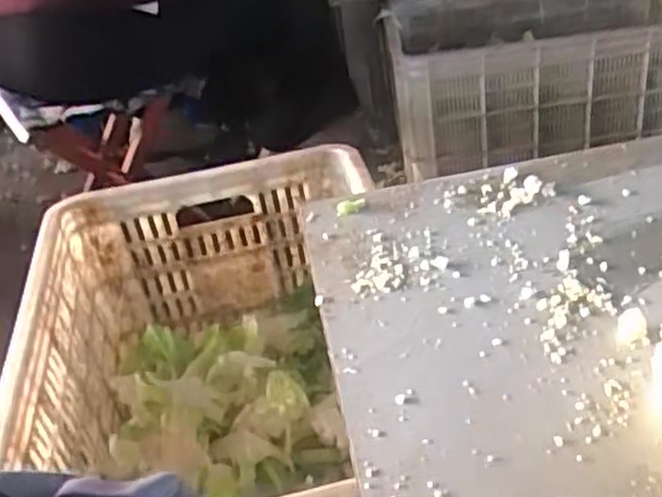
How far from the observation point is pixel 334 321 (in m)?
0.60

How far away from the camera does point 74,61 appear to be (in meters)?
1.07

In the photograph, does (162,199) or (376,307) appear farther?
(162,199)

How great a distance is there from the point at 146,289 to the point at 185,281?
0.161 feet

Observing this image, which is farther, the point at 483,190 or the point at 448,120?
the point at 448,120

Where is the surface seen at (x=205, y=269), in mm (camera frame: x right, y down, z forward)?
(-152, 27, 955)

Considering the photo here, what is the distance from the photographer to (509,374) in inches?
20.69

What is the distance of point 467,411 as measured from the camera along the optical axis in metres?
0.50

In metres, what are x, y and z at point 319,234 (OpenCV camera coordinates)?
(-0.009, -0.012, 0.705)

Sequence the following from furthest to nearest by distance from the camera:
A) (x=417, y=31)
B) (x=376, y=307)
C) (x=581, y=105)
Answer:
(x=417, y=31), (x=581, y=105), (x=376, y=307)

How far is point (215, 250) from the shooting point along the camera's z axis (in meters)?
0.94

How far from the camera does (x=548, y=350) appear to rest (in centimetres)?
54.0

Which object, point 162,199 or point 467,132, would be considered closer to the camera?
point 162,199

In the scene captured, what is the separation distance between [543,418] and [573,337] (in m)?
0.09

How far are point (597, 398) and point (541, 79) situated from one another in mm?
847

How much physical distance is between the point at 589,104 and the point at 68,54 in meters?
0.81

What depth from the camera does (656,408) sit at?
0.46m

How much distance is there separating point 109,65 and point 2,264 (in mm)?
457

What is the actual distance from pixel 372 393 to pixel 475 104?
87.2 cm

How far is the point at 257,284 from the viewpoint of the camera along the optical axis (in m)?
1.00

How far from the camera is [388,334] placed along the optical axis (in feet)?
1.90

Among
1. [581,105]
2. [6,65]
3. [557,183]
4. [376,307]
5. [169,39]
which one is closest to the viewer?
[376,307]

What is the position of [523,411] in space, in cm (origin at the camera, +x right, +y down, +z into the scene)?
(12.8, 10.8, 49.4)
